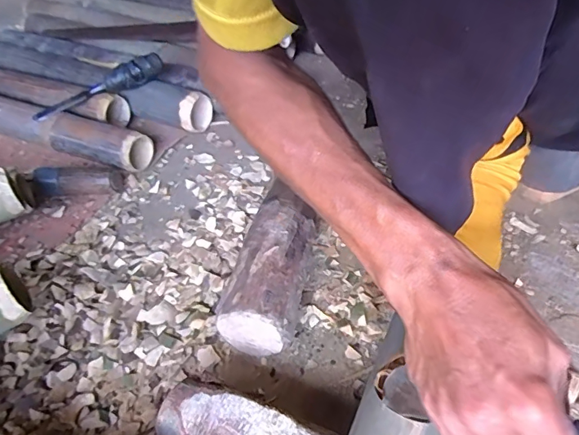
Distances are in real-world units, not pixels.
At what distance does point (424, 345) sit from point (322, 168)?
12.0cm

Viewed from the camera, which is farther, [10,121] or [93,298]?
[10,121]

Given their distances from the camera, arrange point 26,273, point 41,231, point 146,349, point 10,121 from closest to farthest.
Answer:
point 146,349 → point 26,273 → point 41,231 → point 10,121

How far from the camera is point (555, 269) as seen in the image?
0.50 metres

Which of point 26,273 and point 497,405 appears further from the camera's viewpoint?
point 26,273

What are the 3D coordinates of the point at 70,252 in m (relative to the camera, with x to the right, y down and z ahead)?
(-0.262, 0.041, 0.545)

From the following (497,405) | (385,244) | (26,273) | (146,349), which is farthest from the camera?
(26,273)

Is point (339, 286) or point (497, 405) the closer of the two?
point (497, 405)

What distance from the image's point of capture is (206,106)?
681 millimetres

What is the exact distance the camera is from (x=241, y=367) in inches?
17.32

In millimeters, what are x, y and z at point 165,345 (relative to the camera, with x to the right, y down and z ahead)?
(-124, 127, 454)

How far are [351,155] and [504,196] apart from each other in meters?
0.20

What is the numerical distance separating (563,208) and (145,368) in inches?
20.24

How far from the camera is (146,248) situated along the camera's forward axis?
547mm

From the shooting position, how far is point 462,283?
23.7cm

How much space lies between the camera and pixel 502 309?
22.5cm

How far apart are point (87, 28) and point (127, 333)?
25.74 inches

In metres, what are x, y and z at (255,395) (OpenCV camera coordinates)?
(-0.031, 0.165, 0.421)

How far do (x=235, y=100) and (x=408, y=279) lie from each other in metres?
0.17

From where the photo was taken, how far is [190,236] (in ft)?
1.82

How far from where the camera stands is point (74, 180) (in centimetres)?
58.2

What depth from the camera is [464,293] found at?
23.4 cm

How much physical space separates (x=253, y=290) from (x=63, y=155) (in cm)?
42.1
